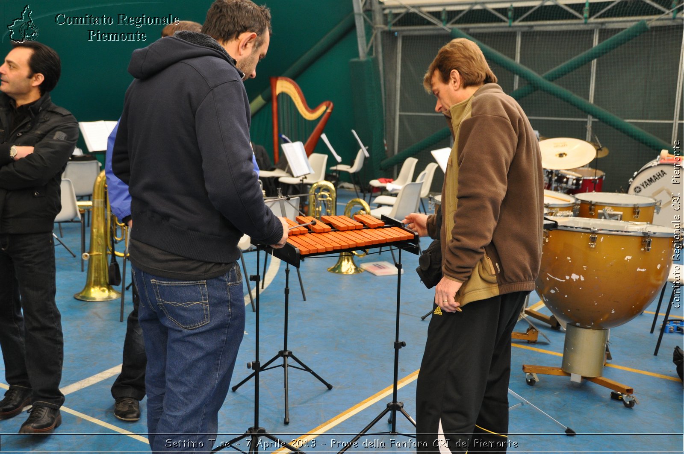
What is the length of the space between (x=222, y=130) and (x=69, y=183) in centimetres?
474

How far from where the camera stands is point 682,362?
3.80 meters

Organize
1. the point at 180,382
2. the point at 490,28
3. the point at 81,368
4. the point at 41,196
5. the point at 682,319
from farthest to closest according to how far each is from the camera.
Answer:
the point at 490,28
the point at 682,319
the point at 81,368
the point at 41,196
the point at 180,382

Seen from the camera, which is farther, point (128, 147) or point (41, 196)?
point (41, 196)

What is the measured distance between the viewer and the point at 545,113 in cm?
1155

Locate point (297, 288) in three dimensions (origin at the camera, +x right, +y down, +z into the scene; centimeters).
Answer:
(-43, 59, 566)

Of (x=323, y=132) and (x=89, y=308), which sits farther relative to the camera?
(x=323, y=132)

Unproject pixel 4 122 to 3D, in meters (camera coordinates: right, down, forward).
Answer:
(-1.65, -0.51, 2.88)

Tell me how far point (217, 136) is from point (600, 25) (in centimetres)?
1090

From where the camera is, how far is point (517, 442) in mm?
3021

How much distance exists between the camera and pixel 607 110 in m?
11.1

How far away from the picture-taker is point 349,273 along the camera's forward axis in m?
6.25

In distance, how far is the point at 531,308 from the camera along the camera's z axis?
545 centimetres

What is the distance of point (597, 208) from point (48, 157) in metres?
4.02

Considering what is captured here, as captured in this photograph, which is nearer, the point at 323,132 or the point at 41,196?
the point at 41,196

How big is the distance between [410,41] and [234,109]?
448 inches

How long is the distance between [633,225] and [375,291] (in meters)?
2.61

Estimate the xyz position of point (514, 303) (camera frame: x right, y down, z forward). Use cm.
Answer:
(65, 29, 223)

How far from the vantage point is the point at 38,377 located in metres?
2.90

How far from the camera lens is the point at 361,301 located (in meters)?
5.33

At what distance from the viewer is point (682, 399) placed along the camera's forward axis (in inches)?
142

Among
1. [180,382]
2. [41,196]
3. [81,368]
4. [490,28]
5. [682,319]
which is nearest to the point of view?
[180,382]

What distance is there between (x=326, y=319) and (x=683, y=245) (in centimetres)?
273
